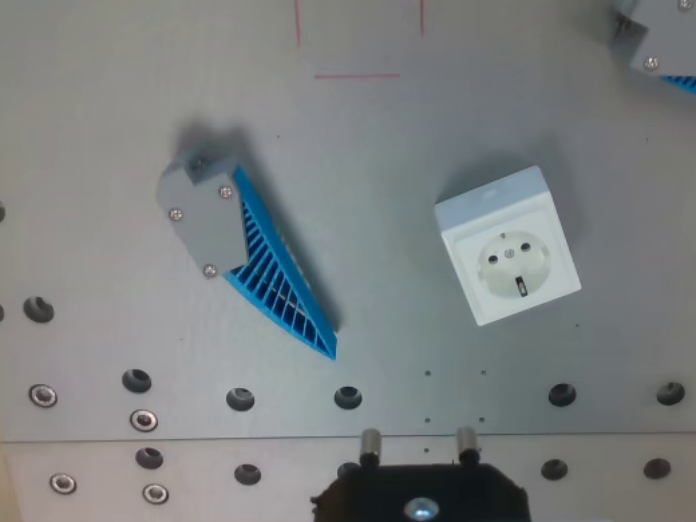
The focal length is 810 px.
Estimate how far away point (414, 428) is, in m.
0.538
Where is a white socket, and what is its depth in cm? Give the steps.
Position in the image: (502, 233)
Endpoints: (485, 185), (531, 307)
Size in pixels = sqrt((531 - 485)^2 + (307 - 185)^2) = 130 px
True size: about 7.2 cm
Distance = focal length * true size / size in pixels = 810 * 7.2 / 130 = 44.9 cm
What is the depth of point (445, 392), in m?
0.526
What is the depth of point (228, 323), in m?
0.499
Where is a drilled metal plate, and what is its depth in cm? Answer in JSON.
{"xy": [692, 209], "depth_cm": 47.2}
